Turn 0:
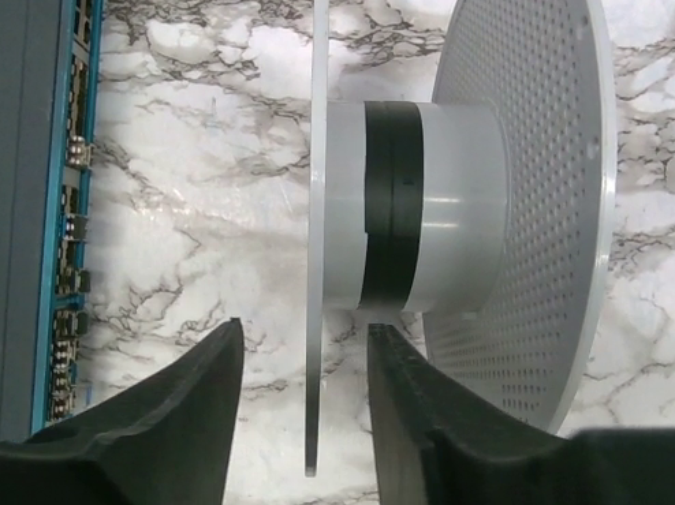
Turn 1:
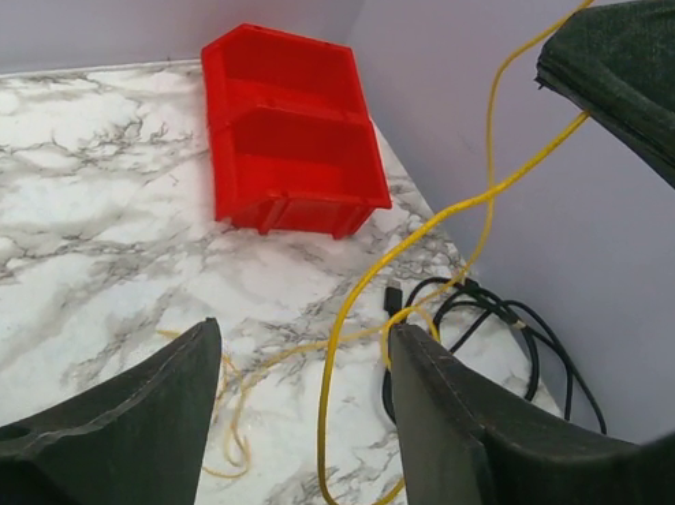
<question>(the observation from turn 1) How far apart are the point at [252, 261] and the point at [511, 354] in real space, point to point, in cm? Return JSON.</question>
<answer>{"estimate_cm": 33.5}</answer>
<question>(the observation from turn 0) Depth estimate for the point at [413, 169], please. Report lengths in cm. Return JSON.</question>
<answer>{"estimate_cm": 17.5}</answer>
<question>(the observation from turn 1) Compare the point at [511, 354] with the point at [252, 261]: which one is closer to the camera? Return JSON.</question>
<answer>{"estimate": "point at [252, 261]"}</answer>
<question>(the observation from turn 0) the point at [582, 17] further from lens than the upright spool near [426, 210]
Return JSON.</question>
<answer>{"estimate": false}</answer>
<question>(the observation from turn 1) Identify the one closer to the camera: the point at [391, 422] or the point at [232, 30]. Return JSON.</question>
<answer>{"estimate": "point at [391, 422]"}</answer>
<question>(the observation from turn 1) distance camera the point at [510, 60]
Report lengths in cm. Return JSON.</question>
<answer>{"estimate_cm": 61.3}</answer>
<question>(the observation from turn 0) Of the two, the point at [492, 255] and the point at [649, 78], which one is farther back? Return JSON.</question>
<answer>{"estimate": "point at [649, 78]"}</answer>
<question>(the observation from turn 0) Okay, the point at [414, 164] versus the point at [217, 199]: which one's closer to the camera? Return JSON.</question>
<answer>{"estimate": "point at [414, 164]"}</answer>
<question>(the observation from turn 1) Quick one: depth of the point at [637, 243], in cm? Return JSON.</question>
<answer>{"estimate_cm": 56.8}</answer>
